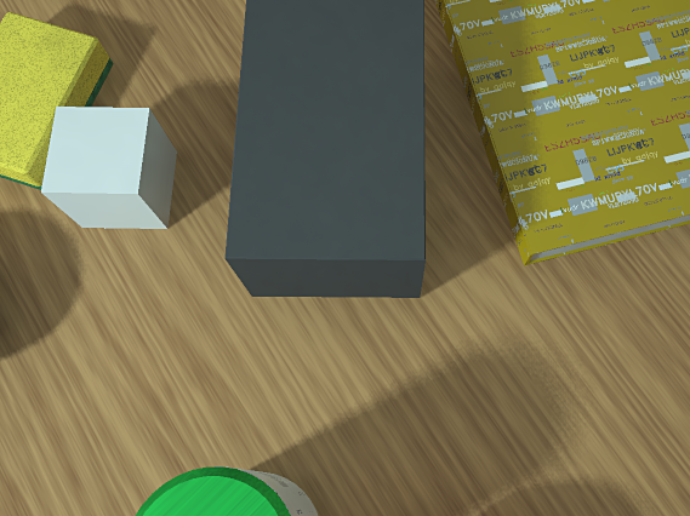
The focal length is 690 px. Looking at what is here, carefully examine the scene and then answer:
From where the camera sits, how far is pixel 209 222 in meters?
0.452

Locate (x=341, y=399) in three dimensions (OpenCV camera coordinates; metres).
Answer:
(-0.002, 0.084, 0.410)

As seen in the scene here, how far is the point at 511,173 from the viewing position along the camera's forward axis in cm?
42.6

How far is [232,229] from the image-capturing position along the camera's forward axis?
36.8 cm

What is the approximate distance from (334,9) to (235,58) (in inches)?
4.21

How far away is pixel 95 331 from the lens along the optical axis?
433 millimetres

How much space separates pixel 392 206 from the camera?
0.367 m

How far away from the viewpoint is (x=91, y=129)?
1.362 ft

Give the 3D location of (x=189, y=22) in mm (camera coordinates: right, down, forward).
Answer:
(-109, -166, 502)

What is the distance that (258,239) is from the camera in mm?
365

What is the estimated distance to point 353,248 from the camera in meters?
0.360

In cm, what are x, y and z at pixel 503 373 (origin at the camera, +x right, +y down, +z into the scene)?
(9.5, 7.0, 40.8)

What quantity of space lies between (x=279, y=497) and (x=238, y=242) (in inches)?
5.27

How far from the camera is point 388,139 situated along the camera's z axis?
37.9 centimetres
